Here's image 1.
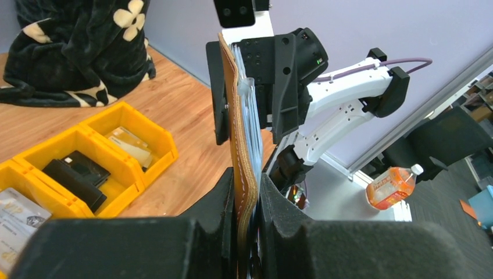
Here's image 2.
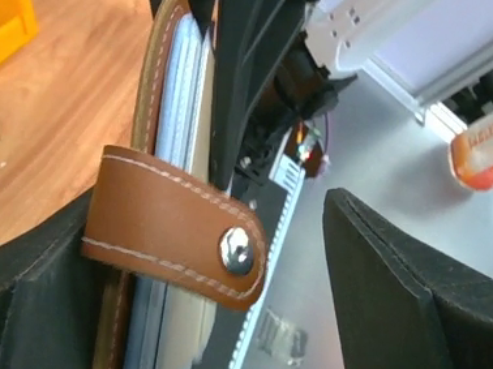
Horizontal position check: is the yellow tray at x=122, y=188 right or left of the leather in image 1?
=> left
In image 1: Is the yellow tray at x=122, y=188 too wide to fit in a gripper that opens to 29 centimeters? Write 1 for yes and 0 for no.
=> 0
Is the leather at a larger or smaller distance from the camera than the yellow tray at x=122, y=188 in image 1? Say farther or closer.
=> closer
